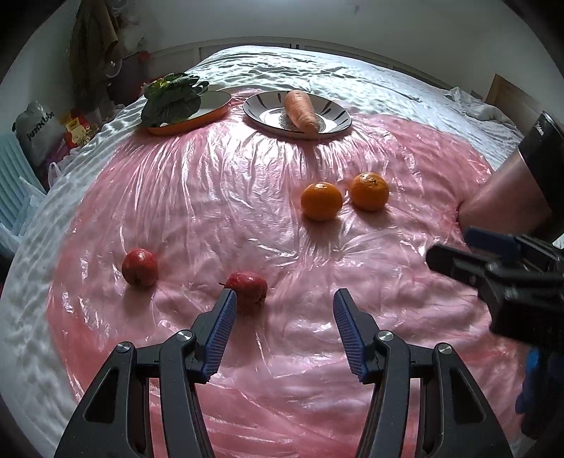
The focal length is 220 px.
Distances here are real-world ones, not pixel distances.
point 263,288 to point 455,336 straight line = 18.1 cm.
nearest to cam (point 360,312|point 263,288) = Point 360,312.
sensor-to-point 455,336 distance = 13.6 cm.
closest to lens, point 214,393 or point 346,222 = Point 214,393.
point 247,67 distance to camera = 52.4 cm.
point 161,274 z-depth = 16.0 cm.
